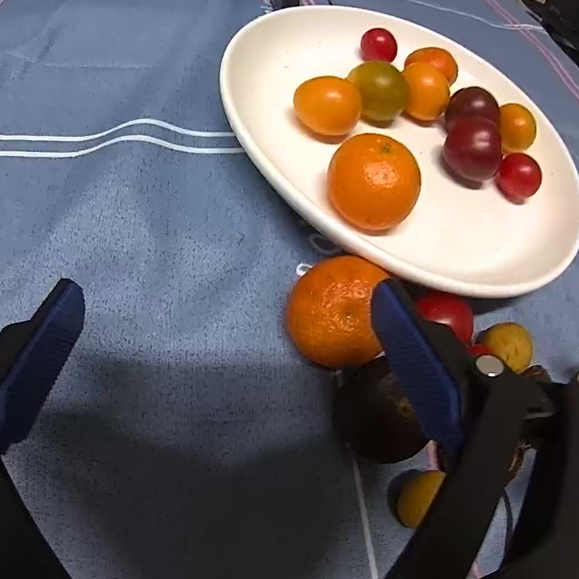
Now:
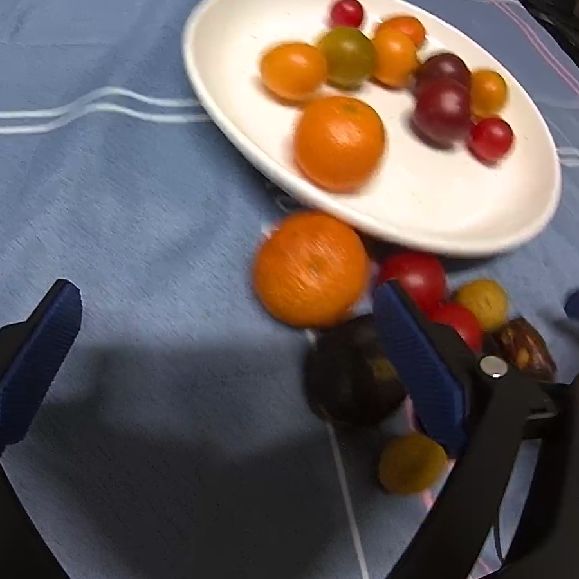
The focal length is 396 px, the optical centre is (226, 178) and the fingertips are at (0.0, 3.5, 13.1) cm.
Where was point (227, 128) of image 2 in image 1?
[260, 162]
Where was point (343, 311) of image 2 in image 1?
[372, 351]
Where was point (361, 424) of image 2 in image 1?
[383, 461]
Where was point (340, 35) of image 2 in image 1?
[374, 69]
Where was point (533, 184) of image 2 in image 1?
[558, 222]
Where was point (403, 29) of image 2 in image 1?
[434, 63]
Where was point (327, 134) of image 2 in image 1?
[362, 174]
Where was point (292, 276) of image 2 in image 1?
[324, 317]
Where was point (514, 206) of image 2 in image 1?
[541, 244]
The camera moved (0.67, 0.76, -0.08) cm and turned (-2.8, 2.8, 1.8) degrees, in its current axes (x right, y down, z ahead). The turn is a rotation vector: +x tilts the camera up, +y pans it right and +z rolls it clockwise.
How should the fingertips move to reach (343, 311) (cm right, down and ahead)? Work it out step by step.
Match in image 1: (372, 351)
Lens distortion: too large to triangulate
Depth ~ 13.6 cm
Right of the camera ~ 4.3 cm
Down from the camera ~ 4.9 cm
Offset = (right, down, depth) - fingertips = (4.3, 4.9, 13.6) - (0.0, 3.5, 13.1) = (4.3, 1.4, 0.5) cm
Between the fingers? maybe
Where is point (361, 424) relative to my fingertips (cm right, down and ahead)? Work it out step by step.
Match in image 1: (383, 461)
Lens distortion: too large to triangulate
Depth ~ 11.5 cm
Right of the camera ~ 4.8 cm
Down from the camera ~ 8.7 cm
Offset = (right, down, depth) - fingertips = (4.8, 8.7, 11.5) - (0.0, 3.5, 13.1) = (4.8, 5.2, -1.6) cm
Between the fingers? no
